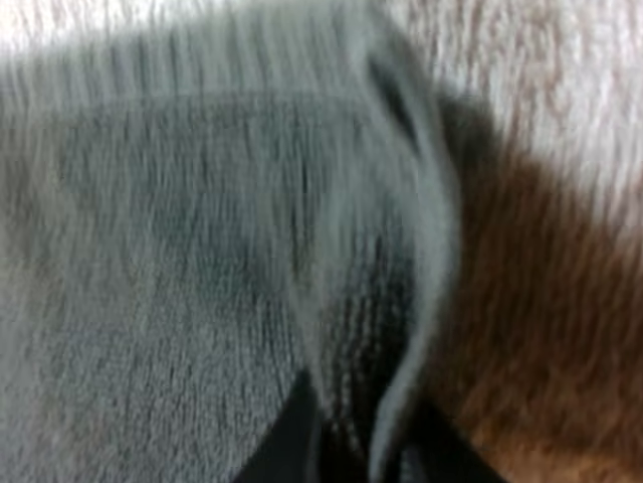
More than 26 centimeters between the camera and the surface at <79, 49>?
no
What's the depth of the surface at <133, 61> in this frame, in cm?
The depth is 17.0 centimeters.
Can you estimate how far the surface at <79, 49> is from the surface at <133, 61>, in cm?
roughly 2.0 centimeters
